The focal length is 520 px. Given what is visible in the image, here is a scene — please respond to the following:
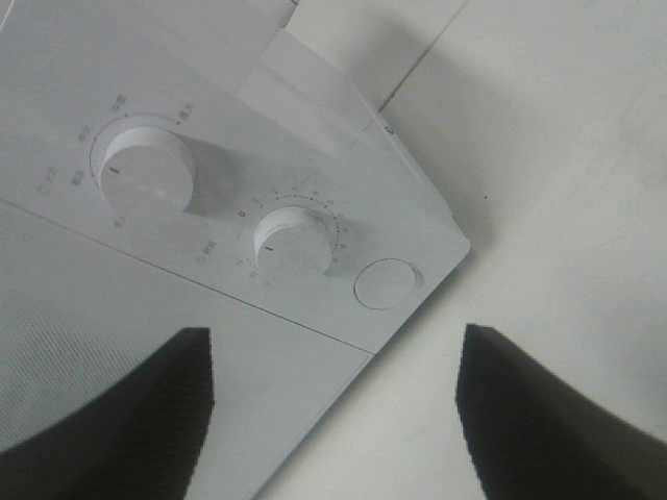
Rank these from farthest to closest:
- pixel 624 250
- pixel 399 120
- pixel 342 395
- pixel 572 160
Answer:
pixel 399 120
pixel 342 395
pixel 572 160
pixel 624 250

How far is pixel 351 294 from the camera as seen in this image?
0.287 m

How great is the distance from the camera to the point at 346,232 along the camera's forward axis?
0.867 feet

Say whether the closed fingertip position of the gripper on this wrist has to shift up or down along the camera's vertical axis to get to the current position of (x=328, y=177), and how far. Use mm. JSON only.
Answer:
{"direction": "up", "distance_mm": 56}

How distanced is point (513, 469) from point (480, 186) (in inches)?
10.07

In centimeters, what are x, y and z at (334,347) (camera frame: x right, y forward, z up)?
(0.0, 30.6, -6.9)

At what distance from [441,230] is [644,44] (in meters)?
0.144

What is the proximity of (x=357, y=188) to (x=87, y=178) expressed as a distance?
121 millimetres

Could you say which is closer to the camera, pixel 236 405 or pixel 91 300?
pixel 91 300

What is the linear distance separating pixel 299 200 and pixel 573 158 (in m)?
0.149

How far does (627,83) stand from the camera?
273mm

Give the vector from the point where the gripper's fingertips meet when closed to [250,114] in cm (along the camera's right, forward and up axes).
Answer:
(-3.6, 10.4, 8.2)

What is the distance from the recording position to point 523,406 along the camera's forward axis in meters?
0.087

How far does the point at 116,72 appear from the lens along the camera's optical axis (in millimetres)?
207

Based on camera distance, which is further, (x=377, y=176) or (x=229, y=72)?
(x=377, y=176)

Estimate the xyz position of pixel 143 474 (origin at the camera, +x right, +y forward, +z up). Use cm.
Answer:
(-2.9, 8.1, -3.8)

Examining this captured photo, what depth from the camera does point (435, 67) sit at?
1.467 ft

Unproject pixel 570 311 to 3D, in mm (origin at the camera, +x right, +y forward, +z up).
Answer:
(109, 241, -37)

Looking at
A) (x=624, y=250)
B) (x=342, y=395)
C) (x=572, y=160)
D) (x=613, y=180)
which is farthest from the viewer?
(x=342, y=395)

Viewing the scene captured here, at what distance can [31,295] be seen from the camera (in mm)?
253

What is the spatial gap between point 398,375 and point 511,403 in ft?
0.761

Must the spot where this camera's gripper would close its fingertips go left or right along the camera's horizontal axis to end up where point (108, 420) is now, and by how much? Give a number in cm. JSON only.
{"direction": "left", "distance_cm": 3.4}

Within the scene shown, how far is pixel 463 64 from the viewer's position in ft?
1.356

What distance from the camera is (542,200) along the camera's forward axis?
0.284 metres

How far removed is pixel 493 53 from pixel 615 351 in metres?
0.247

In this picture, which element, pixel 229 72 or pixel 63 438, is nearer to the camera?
pixel 63 438

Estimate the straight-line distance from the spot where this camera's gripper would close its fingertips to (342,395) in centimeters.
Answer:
24.6
